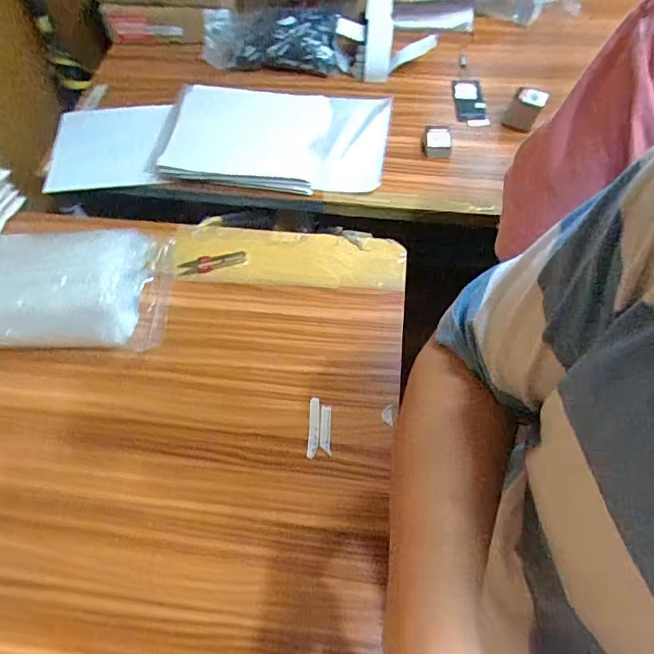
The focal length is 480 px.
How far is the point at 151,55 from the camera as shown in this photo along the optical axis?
944 millimetres

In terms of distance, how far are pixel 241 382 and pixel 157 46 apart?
2.439 feet

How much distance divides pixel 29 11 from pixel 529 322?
3.990ft

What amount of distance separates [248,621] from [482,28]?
112.5 centimetres

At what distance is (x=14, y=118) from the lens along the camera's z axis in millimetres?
969

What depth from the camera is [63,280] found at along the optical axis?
604 mm

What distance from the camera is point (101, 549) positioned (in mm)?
528

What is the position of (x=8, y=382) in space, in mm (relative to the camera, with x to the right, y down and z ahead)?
(-435, 75, 629)

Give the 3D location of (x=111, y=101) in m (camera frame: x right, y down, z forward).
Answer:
(-0.432, -0.451, 0.940)

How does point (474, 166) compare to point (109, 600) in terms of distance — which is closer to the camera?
point (109, 600)

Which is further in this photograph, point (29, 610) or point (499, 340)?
point (29, 610)

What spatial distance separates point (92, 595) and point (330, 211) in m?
0.632

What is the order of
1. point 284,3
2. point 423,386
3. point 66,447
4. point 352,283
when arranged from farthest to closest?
point 284,3 → point 352,283 → point 66,447 → point 423,386

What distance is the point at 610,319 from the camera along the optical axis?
23.4 centimetres

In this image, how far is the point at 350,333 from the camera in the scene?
0.665m

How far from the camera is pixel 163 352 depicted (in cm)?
64.8

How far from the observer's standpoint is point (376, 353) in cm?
64.9

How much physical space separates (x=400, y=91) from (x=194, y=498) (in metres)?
0.791

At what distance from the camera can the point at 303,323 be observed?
2.212 feet

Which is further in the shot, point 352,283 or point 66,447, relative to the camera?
point 352,283

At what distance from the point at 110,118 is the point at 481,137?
0.678m

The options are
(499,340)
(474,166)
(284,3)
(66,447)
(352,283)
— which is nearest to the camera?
(499,340)

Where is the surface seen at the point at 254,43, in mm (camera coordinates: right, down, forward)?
(-138, -536, 903)
